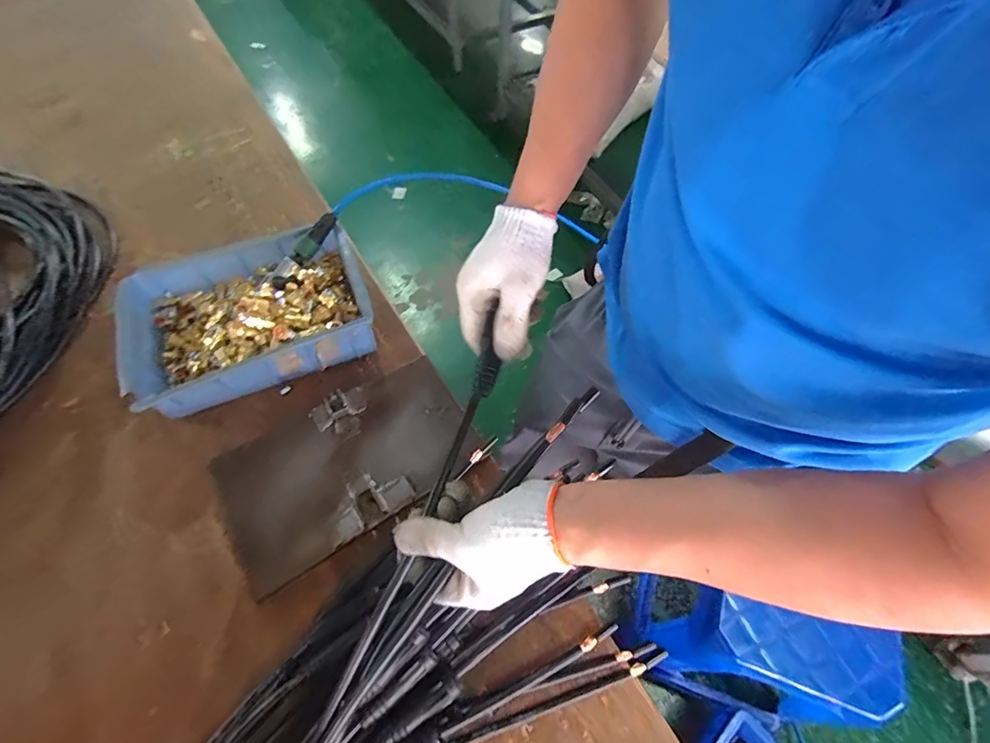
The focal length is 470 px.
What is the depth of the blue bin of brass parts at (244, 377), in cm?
63.7
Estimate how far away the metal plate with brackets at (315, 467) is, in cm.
57.1
